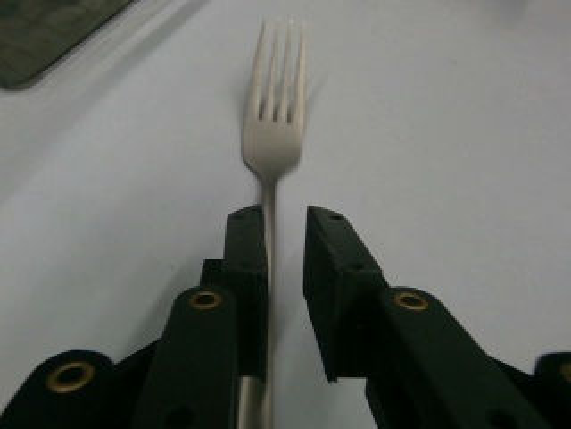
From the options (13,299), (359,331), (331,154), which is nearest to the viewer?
(359,331)

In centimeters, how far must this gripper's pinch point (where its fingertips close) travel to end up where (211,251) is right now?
3.0

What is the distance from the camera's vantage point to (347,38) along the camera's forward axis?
0.641ft

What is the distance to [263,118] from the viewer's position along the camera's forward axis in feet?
0.52

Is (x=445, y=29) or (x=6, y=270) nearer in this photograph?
(x=6, y=270)

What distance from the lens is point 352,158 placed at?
158 millimetres

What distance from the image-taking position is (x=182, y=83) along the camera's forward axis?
167 mm

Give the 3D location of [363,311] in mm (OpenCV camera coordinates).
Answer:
(15, 19, 77)

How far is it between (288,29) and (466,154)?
10.2 cm

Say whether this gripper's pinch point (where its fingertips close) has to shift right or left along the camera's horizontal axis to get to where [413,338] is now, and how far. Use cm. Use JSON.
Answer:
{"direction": "right", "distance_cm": 2.1}

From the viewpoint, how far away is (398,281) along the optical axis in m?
0.13

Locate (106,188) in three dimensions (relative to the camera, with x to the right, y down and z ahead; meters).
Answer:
(-0.066, -0.010, 0.137)

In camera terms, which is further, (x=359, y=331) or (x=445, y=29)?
(x=445, y=29)

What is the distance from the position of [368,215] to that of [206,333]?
9.7 cm

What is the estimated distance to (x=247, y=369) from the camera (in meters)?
0.08

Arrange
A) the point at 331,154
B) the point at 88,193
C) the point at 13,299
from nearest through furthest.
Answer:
the point at 13,299 → the point at 88,193 → the point at 331,154

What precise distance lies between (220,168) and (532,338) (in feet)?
0.39

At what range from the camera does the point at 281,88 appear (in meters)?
0.17

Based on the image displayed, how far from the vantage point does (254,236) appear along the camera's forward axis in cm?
8.8

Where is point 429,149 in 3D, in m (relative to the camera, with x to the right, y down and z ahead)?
(0.059, -0.027, 0.165)

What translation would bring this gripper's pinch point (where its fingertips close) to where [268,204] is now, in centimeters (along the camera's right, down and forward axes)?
(-0.5, -1.1, 2.8)

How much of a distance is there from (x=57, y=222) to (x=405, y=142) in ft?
0.45

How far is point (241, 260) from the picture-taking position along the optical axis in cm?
7.8

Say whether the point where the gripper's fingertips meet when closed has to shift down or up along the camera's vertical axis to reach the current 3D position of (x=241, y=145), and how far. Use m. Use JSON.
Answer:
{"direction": "up", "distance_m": 0.035}

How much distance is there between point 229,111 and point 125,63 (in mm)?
55
